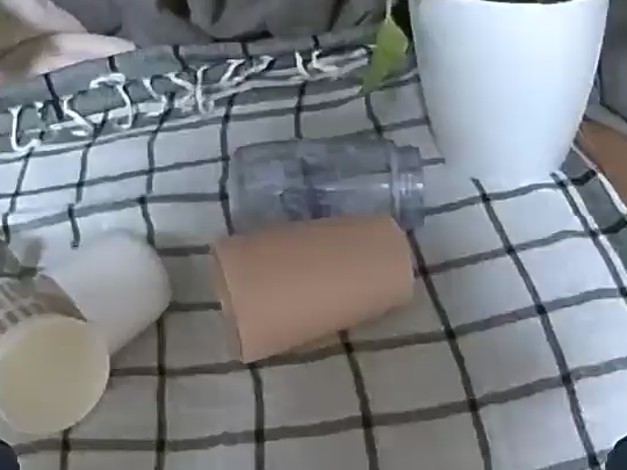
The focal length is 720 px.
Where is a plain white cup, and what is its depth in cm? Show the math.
Position in the image: (128, 288)
Edge pixels: (84, 242), (150, 324)
Apparent span = sqrt((150 - 84)^2 + (324 - 242)^2) = 105 px
Physical span ≈ 6.3 cm
Distance = focal length * physical span / apparent span = 720 * 6.3 / 105 = 43.2 cm
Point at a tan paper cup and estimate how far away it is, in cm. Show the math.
Position in the image: (310, 283)
Edge pixels: (223, 303), (412, 256)
Apparent span = sqrt((412 - 223)^2 + (303 - 256)^2) = 195 px
Physical span ≈ 11.0 cm
Distance = focal length * physical span / apparent span = 720 * 11.0 / 195 = 40.6 cm
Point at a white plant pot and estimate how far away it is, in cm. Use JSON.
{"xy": [503, 86], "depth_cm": 44.3}
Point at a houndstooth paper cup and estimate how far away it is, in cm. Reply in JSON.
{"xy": [31, 354], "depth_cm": 36.4}
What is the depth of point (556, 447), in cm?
35.0
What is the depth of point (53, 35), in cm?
63.7
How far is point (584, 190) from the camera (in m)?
0.489
